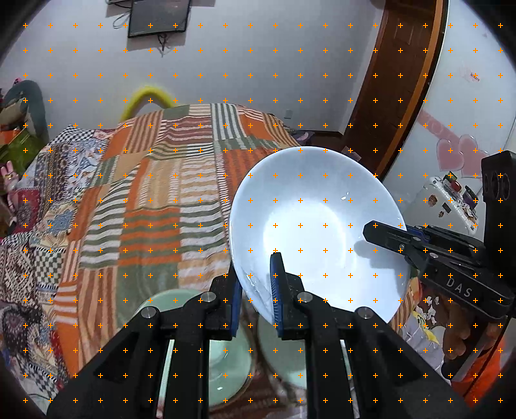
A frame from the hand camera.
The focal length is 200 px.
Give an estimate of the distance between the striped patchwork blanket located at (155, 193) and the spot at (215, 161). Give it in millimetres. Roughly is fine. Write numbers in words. one hundred fifty-seven millimetres
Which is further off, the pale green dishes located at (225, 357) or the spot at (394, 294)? the pale green dishes located at (225, 357)
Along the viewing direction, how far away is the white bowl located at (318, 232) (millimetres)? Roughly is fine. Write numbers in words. one hundred sixty-four millimetres
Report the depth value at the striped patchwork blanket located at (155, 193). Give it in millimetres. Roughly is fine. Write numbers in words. three hundred sixty millimetres
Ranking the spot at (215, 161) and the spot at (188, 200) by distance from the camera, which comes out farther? the spot at (215, 161)
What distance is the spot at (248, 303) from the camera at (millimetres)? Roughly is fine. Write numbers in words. two hundred fifty-three millimetres
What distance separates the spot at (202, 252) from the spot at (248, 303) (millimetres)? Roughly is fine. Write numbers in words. one hundred six millimetres
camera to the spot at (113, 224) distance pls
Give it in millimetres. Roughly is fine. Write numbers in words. two hundred ninety-seven millimetres
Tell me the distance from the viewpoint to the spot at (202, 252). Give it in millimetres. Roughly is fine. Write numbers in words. two hundred ninety-six millimetres
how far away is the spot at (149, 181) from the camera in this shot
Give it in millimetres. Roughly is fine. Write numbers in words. three hundred seventy-six millimetres
